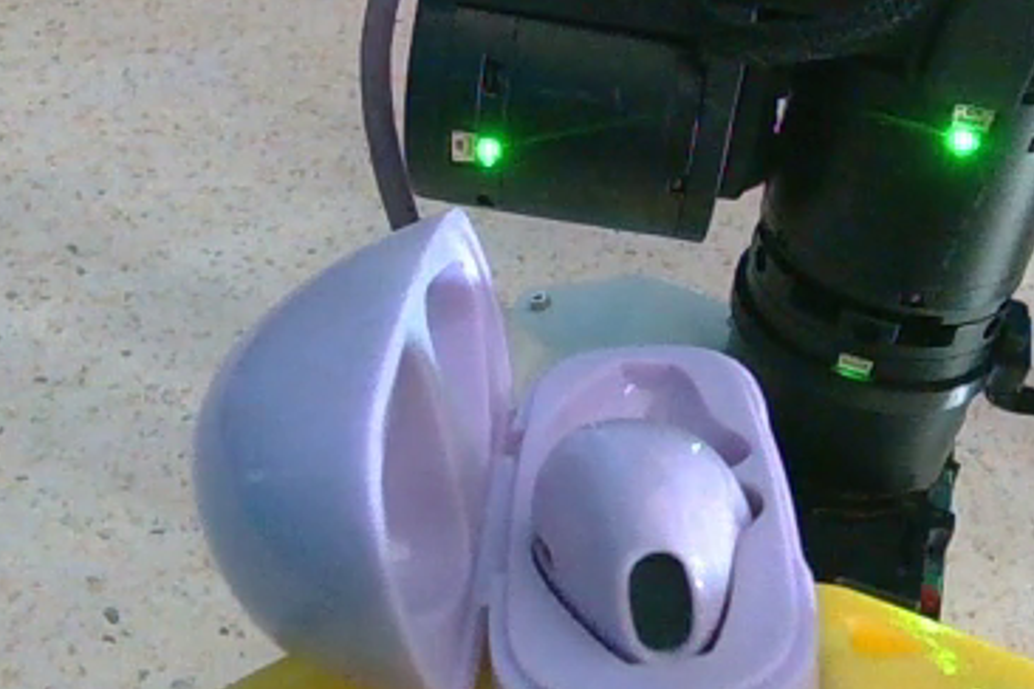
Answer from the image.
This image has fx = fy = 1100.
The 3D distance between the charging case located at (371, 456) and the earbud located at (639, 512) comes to 1.5 cm.
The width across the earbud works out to 1.2 cm.
